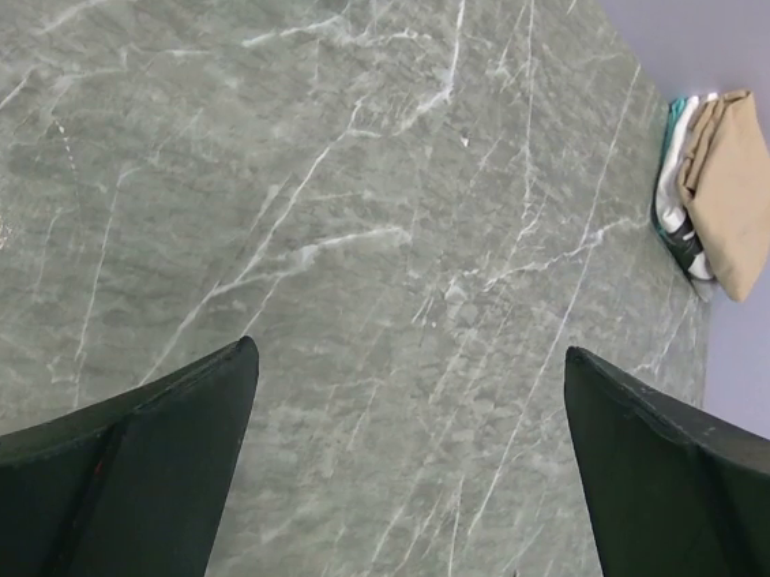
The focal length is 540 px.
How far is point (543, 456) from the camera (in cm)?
50.9
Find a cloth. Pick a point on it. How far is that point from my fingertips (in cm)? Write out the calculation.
Where the fingertips would meet: pixel (408, 356), depth ≈ 14.9 cm
Cloth: pixel (729, 187), depth ≈ 69.9 cm
Ahead = object depth - fingertip depth = 69.9 - 14.9 = 55.0 cm
Right of the fingertips ≈ 40.2 cm
Down from the fingertips ≈ -15.7 cm
Total distance = √(ahead² + right² + down²) = √(55.0² + 40.2² + (-15.7)²) = 69.9 cm
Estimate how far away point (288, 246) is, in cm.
33.1
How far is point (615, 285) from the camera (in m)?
0.628
